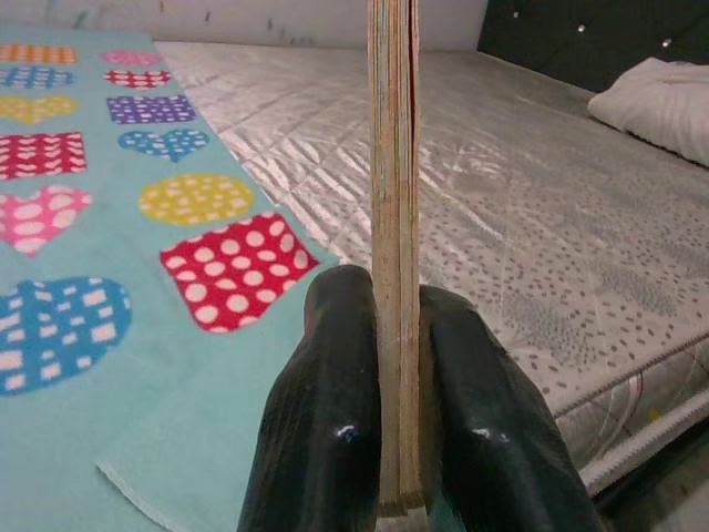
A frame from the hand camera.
<question>Point to the book.</question>
<answer>(394, 223)</answer>
<question>For this image, determine the depth of the surface at (167, 262).</question>
<answer>Approx. 43.9 centimeters</answer>
